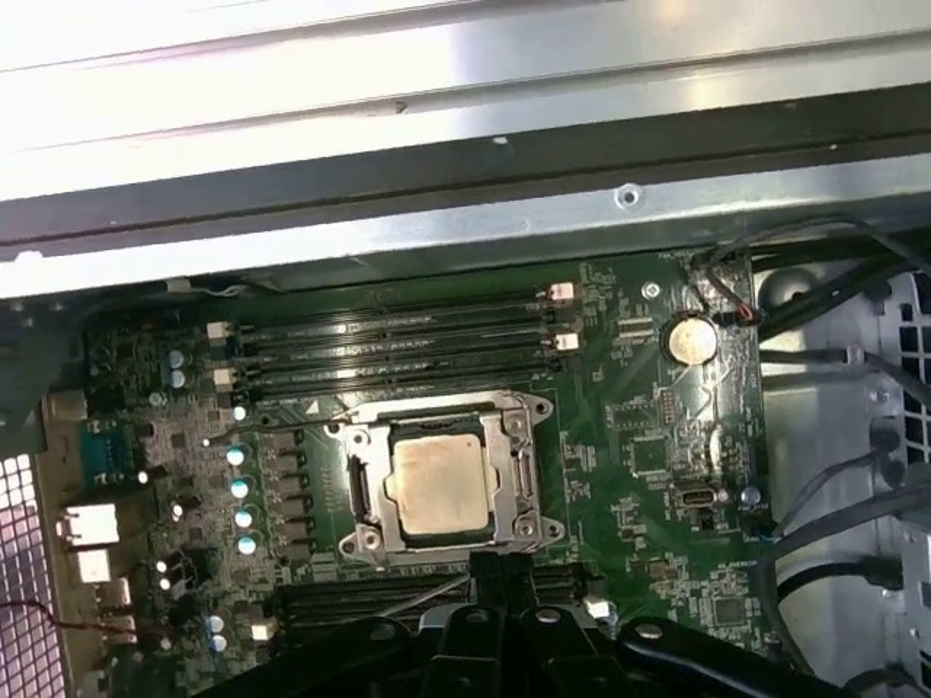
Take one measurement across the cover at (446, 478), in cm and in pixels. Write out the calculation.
True span ≈ 8.3 cm
Edge pixels: (349, 488), (535, 469)
Span in the image = √((535 - 349)² + (488 - 469)²) = 187 px
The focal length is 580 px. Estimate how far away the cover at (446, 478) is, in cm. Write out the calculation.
Distance from the camera = focal length · true span / span in the image = 580 · 8.3 / 187 = 25.7 cm
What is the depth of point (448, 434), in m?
0.251
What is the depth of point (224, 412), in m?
0.264
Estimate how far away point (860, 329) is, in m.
0.261
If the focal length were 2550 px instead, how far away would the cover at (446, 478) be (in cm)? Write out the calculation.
Distance from the camera = focal length · true span / span in the image = 2550 · 8.3 / 187 = 113.2 cm
